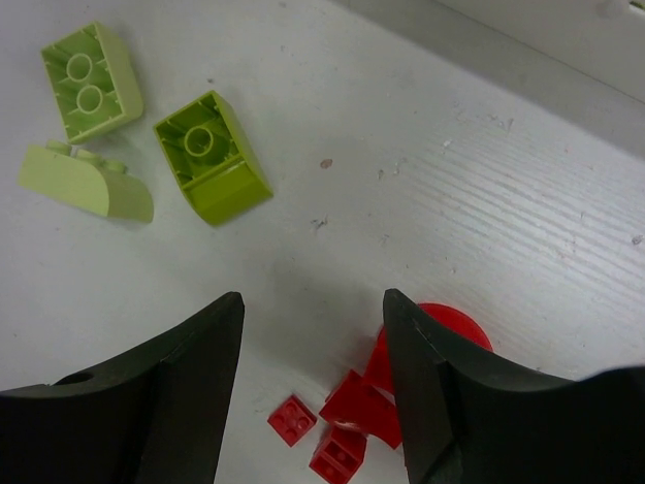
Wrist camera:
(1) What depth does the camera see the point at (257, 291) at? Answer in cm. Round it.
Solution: 19 cm, roughly.
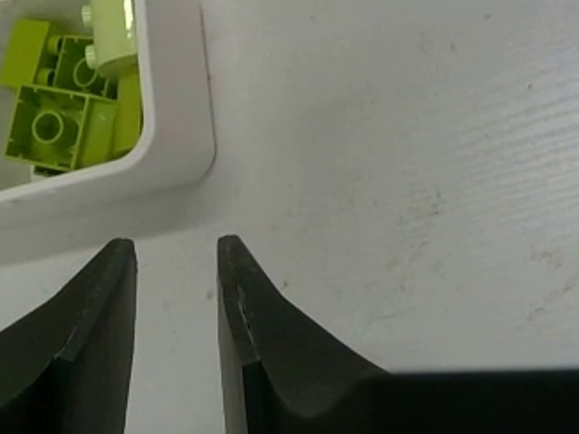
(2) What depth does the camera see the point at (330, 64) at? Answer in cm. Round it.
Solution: 27 cm, roughly.
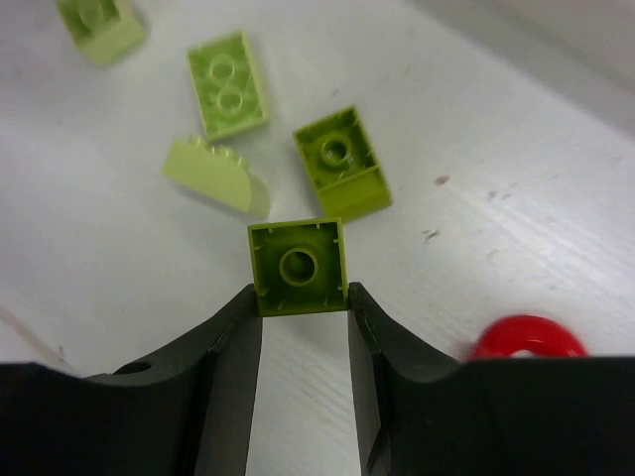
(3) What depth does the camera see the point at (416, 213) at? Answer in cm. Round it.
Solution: 19 cm, roughly.
